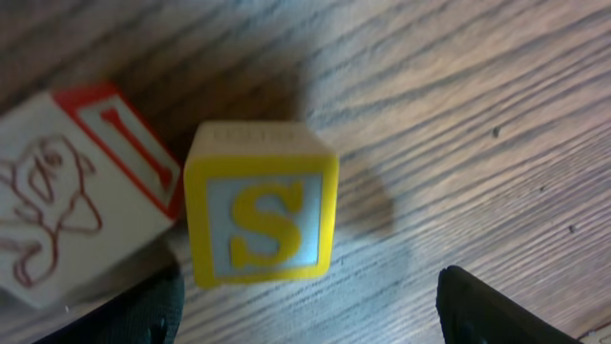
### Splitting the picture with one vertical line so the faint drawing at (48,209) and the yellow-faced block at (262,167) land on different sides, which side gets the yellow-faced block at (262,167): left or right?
Right.

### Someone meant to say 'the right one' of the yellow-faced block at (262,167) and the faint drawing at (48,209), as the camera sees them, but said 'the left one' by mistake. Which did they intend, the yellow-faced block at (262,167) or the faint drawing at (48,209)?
The yellow-faced block.

